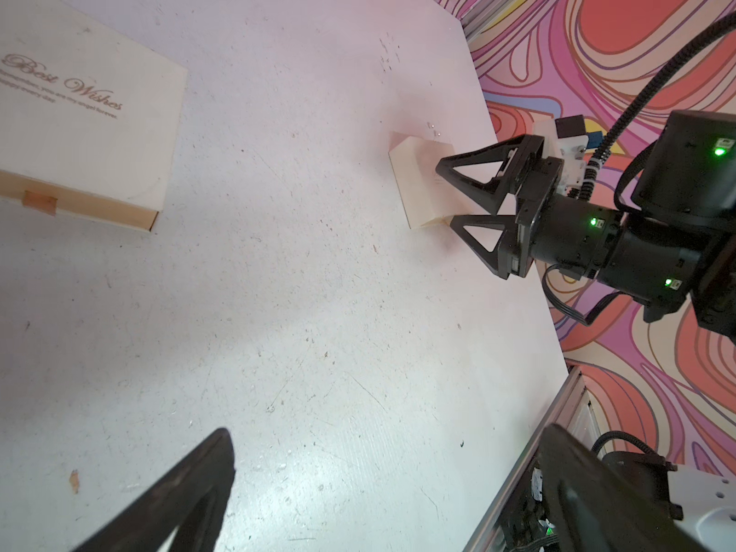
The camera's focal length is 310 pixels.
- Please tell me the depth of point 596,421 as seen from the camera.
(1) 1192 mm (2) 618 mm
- (2) 618 mm
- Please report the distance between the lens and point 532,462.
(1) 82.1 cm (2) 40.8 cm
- (2) 40.8 cm
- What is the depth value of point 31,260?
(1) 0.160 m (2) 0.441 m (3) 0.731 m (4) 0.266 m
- (1) 0.160 m
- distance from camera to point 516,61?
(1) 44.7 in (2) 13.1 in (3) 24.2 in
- (3) 24.2 in
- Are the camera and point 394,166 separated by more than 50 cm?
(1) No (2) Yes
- (1) No
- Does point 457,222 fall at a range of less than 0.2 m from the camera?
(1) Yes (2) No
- (2) No
